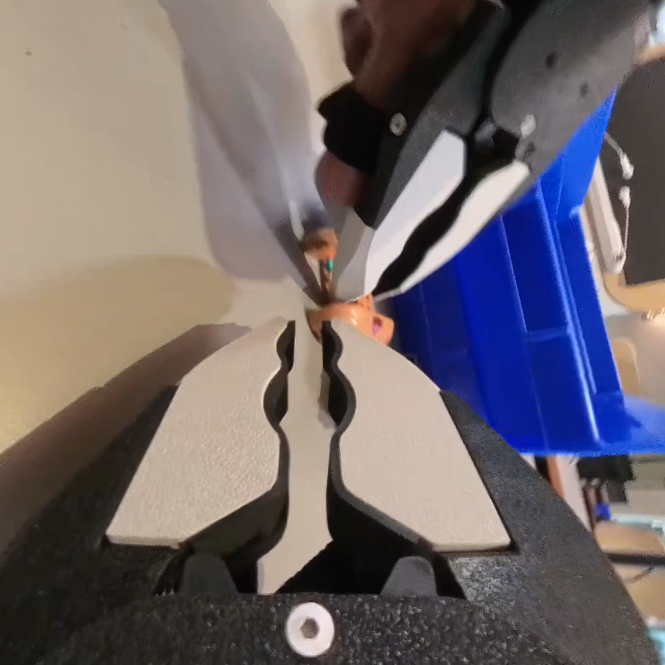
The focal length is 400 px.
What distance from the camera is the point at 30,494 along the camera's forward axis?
0.086 meters

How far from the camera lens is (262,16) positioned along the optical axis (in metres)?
0.223

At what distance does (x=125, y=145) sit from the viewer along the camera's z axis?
0.422ft

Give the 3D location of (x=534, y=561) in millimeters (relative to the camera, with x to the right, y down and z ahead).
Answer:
(31, 35, 62)

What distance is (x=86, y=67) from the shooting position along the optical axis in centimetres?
12.3

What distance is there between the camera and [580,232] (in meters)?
0.471

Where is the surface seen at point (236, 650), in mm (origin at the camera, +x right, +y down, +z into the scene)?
(-12, 38, 46)

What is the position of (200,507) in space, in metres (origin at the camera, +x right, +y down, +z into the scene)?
(-0.023, 0.030, 0.066)

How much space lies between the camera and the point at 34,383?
0.091m

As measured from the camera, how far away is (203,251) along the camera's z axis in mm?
148

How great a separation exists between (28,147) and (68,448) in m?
0.079

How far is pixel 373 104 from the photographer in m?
0.150

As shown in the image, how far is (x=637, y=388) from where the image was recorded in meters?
1.674
